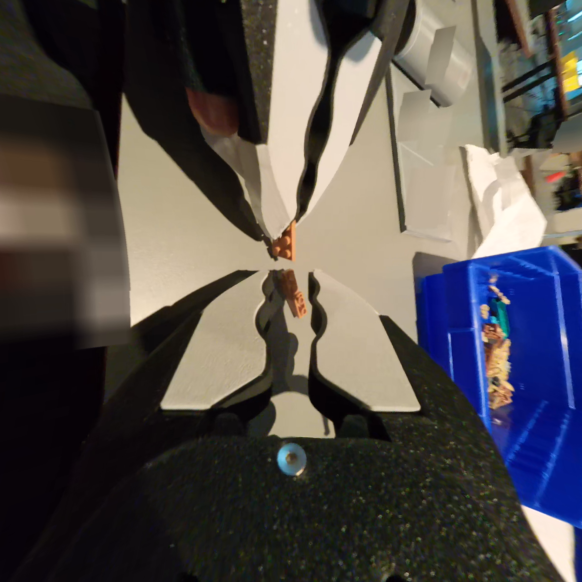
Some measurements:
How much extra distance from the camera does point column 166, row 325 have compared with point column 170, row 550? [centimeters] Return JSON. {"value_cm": 7.7}
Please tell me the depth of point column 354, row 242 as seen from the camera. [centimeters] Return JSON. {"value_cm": 20.7}
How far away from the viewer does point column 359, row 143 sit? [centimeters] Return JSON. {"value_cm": 22.3}
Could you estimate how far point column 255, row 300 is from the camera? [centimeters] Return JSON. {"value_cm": 10.2}
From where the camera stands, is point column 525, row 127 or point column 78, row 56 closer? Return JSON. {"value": "point column 78, row 56"}
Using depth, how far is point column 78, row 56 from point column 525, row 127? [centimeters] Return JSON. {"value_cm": 676.9}
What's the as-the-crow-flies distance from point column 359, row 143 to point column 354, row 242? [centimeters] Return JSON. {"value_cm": 9.5}
